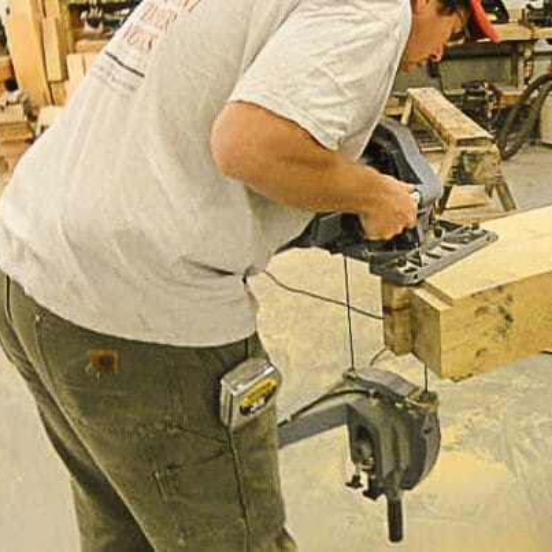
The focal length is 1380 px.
**Question:** Need depth of the portable band saw from the camera. No need to be exact.
**Answer:** 3.1 m

**Question:** what's the gap in depth from the point at (174, 132) to the point at (470, 444)
No need to be exact.
**Answer:** 1.2 m

**Question:** distance camera the point at (52, 180)
No need to be exact.
**Answer:** 2.7 m

**Question:** How far from the camera would you say the point at (167, 125) is? No need to be exact.
**Answer:** 2.6 m

**Question:** How far is the point at (470, 444) located from the portable band saw at pixel (373, 391)? No need to be exact.
**Answer:** 0.8 m

